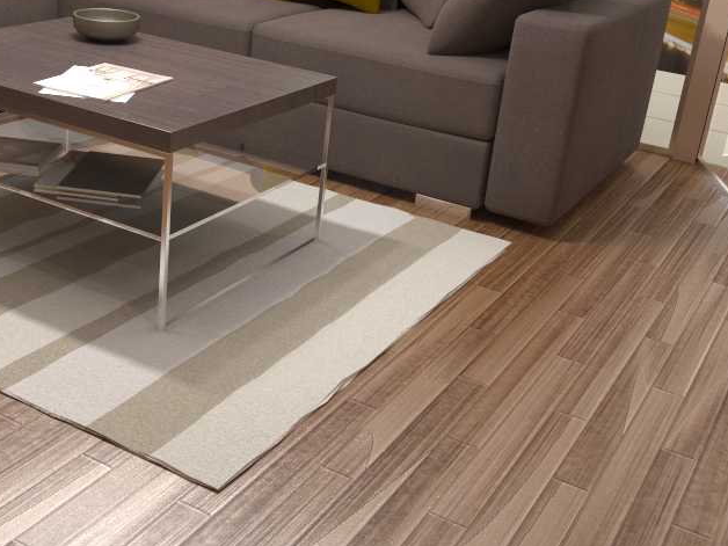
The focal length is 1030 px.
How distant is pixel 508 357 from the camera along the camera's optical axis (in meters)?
2.83

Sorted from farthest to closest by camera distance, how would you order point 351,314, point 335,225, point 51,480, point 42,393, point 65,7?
1. point 65,7
2. point 335,225
3. point 351,314
4. point 42,393
5. point 51,480

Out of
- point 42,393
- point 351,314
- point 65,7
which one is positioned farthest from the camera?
point 65,7

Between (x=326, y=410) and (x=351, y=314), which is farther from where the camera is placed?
(x=351, y=314)

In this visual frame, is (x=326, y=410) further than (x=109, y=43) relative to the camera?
No

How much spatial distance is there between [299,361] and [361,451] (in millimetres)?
402

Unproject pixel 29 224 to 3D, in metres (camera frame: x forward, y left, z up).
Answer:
(3.24, 1.08, 0.16)

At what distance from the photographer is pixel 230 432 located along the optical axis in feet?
7.57

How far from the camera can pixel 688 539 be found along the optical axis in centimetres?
220

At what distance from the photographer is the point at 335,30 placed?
3871 millimetres

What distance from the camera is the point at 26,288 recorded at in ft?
9.32

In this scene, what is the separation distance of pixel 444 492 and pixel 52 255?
4.83 ft

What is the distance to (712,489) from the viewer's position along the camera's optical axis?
93.5 inches

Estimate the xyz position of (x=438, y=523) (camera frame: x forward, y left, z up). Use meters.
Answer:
(2.13, -0.15, -0.51)

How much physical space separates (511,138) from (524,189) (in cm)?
18

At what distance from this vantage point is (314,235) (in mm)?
3402

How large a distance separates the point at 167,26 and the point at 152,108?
1.54 m

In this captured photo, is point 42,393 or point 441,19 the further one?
point 441,19

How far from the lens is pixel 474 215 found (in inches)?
150

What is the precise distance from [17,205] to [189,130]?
110 centimetres

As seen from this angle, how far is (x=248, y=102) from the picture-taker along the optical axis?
2.80m

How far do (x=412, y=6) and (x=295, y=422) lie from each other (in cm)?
232

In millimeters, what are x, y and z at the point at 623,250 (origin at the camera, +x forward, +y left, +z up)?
(3661, -897, 79)
